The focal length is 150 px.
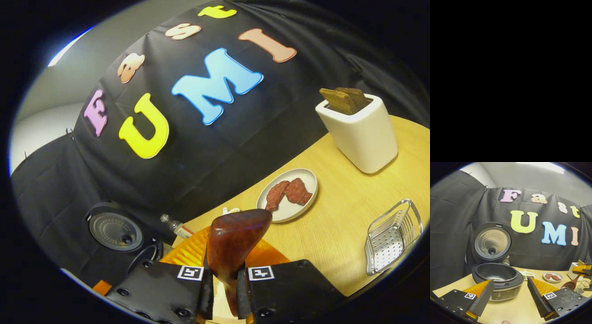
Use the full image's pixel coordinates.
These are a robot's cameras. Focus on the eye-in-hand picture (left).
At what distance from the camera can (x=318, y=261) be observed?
15.6cm

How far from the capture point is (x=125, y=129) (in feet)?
2.335

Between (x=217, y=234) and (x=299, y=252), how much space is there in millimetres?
293

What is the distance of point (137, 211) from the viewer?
30.86 inches

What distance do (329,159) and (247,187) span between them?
1.356ft

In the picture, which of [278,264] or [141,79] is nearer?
[278,264]

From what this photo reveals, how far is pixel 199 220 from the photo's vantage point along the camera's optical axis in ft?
2.365

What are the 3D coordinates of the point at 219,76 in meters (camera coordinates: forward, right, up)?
(0.552, 0.014, 0.439)

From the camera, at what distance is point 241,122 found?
0.603 m

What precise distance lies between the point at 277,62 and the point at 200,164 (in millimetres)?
677

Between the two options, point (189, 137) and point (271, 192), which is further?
point (189, 137)

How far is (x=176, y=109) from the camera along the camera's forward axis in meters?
0.637

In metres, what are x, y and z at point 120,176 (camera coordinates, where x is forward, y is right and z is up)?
(0.807, -0.627, -0.103)

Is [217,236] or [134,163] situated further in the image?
[134,163]

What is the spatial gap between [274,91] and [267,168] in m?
0.402

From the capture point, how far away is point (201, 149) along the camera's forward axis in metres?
0.673

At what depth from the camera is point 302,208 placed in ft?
0.957
